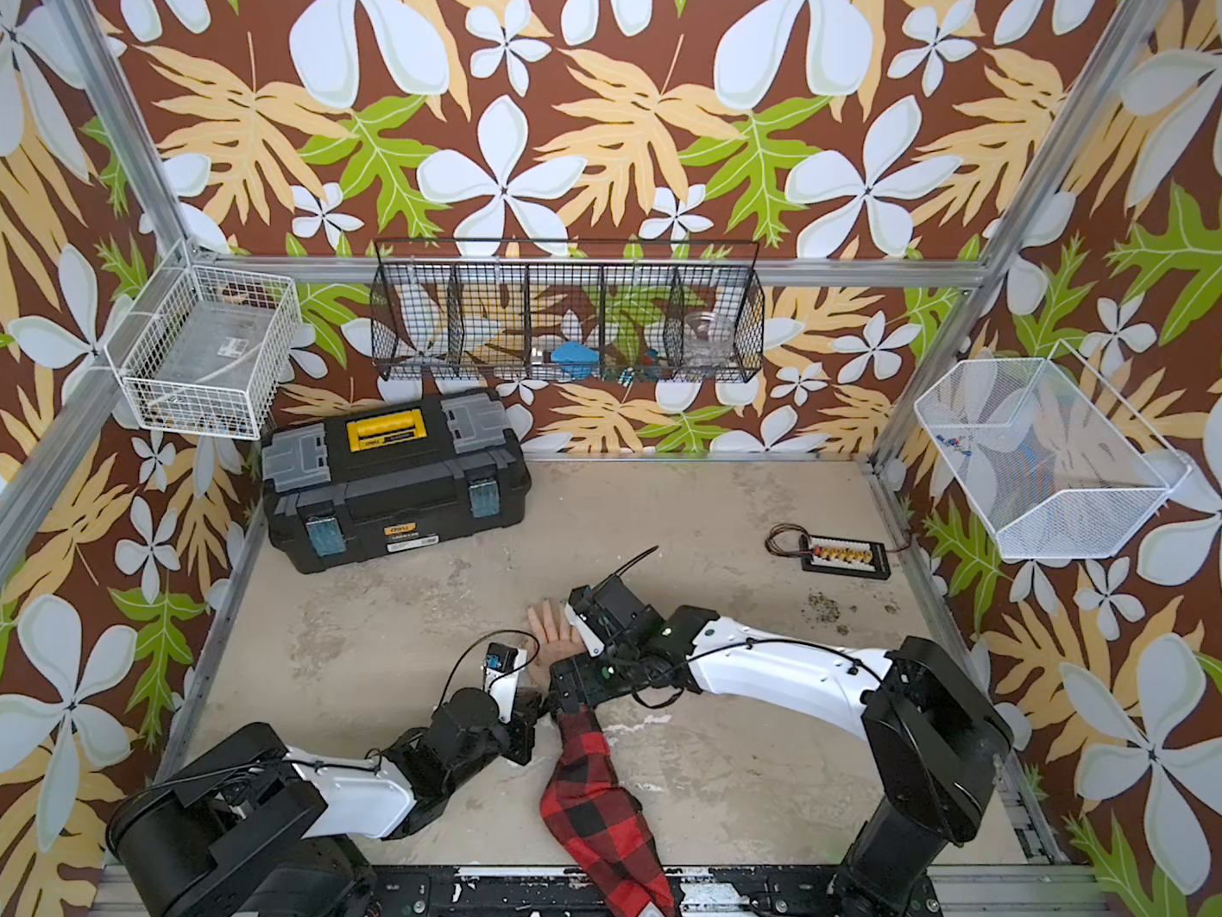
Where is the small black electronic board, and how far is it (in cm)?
(832, 554), 106.8 cm
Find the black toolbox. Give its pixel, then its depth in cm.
(368, 479), 96.6 cm
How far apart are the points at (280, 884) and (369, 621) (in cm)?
49.9
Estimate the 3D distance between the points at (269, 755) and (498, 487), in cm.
58.5
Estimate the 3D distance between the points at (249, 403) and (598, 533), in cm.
59.3
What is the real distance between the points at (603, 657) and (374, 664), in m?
0.395
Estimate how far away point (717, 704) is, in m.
0.926
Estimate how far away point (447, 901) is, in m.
0.764
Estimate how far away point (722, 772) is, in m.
0.864
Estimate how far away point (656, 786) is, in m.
0.852
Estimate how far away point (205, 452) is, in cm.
102.7
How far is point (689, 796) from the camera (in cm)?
84.2
